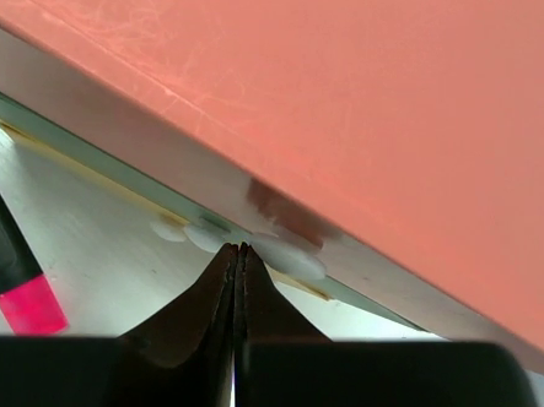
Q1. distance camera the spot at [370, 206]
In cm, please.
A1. 9.3cm

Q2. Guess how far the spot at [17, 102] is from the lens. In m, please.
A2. 0.126m

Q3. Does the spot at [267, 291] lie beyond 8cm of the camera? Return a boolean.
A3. True

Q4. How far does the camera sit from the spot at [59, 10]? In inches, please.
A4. 2.8in

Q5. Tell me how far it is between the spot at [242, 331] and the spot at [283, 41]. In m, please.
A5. 0.052m

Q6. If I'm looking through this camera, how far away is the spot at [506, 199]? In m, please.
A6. 0.108m

